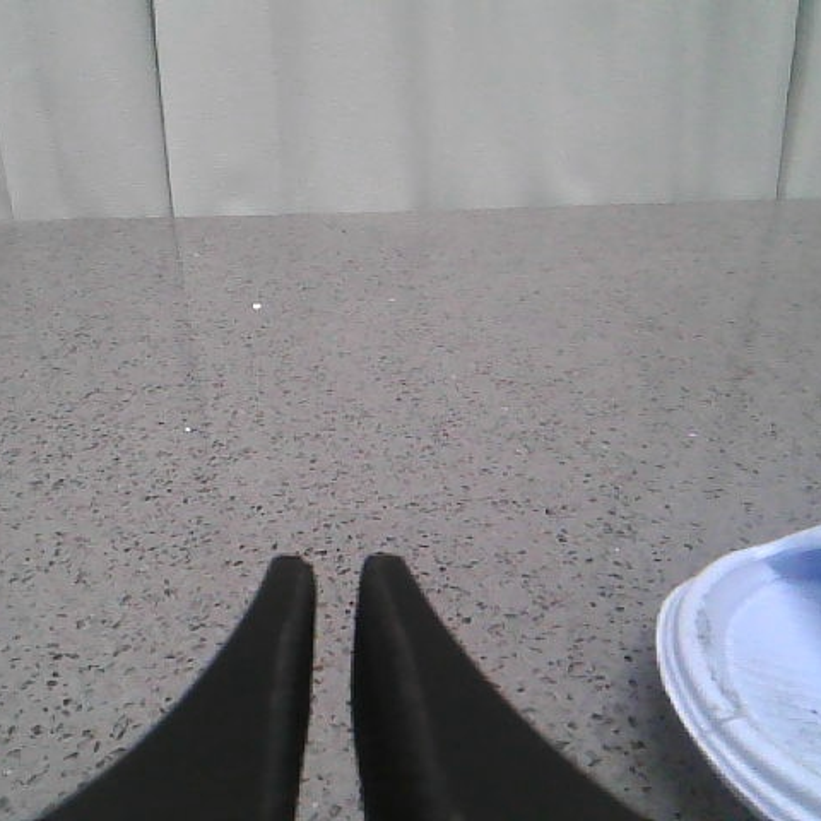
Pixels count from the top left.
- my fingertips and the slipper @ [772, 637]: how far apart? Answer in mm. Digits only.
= 126
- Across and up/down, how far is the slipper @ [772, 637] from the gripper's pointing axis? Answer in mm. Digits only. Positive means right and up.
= (99, -50)
